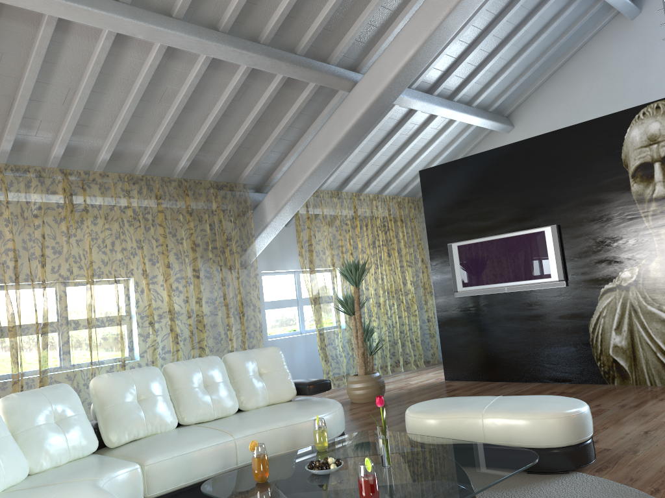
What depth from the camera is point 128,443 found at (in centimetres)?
338

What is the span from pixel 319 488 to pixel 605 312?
421 centimetres

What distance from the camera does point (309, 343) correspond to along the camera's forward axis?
8.19 m

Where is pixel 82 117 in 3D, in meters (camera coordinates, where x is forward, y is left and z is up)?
(5.05, 2.19, 1.16)

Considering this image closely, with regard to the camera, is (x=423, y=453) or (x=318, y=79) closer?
(x=423, y=453)

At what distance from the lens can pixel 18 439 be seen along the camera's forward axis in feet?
9.54

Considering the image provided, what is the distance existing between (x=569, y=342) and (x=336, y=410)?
309 centimetres

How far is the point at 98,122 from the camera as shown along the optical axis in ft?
17.0

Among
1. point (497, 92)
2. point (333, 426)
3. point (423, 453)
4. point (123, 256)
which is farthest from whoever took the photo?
point (123, 256)

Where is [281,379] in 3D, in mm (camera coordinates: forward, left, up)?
(4240, 375, -959)

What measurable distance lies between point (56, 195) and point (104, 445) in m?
7.72

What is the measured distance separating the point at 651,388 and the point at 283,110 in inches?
176

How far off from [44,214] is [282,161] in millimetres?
5541

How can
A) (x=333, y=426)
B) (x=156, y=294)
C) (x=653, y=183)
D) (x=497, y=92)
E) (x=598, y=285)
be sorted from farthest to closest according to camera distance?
(x=156, y=294) → (x=497, y=92) → (x=598, y=285) → (x=653, y=183) → (x=333, y=426)

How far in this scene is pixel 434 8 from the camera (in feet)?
16.7

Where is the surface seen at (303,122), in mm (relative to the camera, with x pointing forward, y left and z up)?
(6425, 322, 1409)

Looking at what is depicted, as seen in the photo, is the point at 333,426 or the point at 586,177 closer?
the point at 333,426

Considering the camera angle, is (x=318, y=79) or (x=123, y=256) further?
(x=123, y=256)

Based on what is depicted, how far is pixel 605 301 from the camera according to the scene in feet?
18.5

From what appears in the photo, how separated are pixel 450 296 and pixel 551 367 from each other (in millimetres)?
1406

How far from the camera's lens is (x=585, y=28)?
7.18 metres

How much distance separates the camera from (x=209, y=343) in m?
11.1

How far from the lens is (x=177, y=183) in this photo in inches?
418
